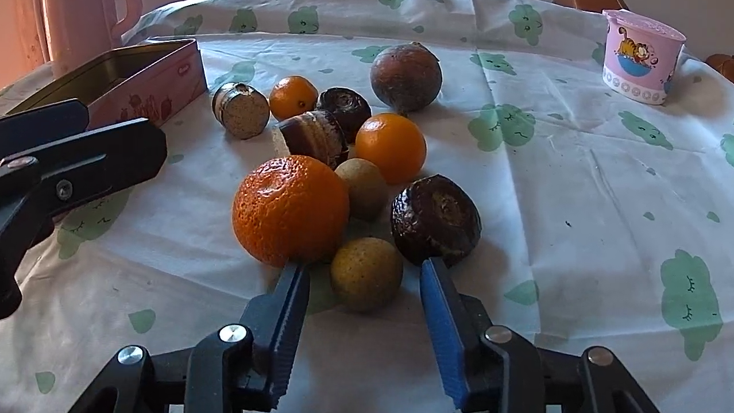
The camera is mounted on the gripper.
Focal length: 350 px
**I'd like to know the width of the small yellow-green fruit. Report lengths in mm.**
25

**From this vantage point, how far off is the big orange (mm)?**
116

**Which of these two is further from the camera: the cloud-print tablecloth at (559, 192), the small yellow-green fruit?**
cloud-print tablecloth

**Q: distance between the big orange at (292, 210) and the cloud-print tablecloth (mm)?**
141

